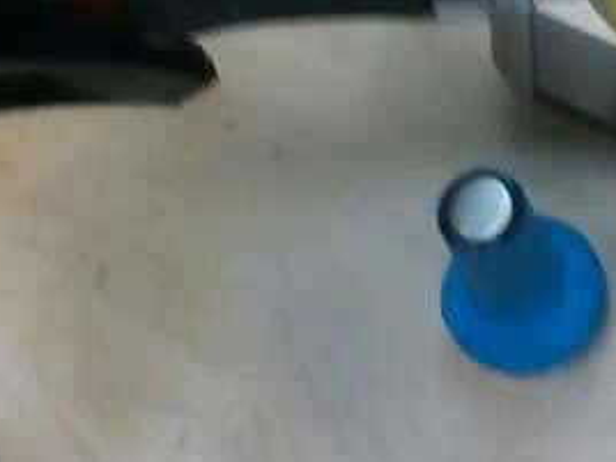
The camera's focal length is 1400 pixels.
1. How far is the point at [511, 90] located from the point at [614, 58] in millimetres?
66
2. Along the viewing direction, how far away is the point at [511, 90] in millimetres?
464
3. From this vantage point, how far off is the point at [198, 334] in millimetres?
463
4. What depth does the camera see the point at [444, 251] at in millimetres?
447
